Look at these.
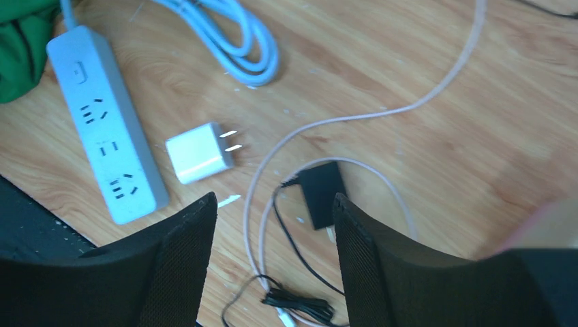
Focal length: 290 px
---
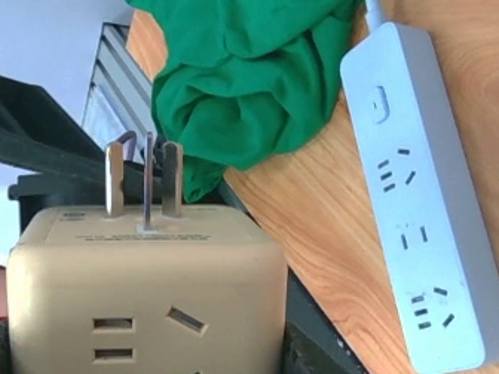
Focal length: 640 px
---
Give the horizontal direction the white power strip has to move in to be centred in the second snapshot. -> Left
